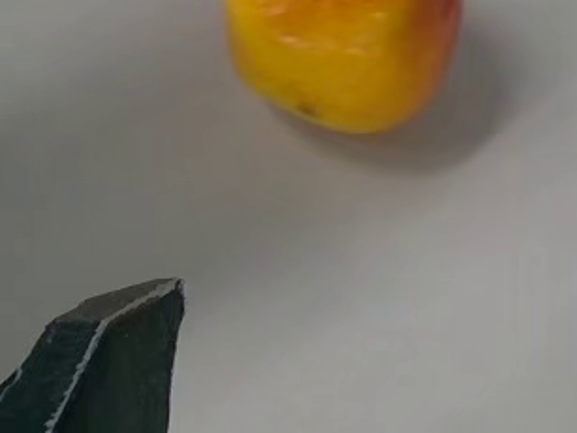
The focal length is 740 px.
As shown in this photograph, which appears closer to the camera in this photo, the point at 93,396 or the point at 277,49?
the point at 93,396

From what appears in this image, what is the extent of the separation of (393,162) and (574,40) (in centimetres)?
8.2

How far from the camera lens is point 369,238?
0.22 metres

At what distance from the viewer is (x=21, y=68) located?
23.6 cm

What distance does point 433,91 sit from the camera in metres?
0.20

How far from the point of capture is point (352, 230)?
0.22 meters

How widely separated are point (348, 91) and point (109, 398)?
0.13 m

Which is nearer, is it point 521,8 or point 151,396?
point 151,396

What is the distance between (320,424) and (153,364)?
115mm

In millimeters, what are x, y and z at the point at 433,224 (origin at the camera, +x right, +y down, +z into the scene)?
(44, 3, 221)

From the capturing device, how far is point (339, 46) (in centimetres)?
18.7

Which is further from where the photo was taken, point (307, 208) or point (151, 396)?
point (307, 208)

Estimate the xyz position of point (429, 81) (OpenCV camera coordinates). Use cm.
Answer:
(3.8, -3.6, 19.8)

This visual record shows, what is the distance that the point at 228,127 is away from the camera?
0.23 metres

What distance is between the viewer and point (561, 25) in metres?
0.25

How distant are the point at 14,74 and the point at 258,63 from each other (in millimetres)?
84

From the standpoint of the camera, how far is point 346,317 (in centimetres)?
20.9

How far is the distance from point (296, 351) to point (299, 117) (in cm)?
6.5

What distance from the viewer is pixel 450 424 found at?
19.5 centimetres

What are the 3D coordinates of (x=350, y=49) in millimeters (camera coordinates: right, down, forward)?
(16, -42, 187)

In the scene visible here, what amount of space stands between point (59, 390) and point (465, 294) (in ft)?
0.53
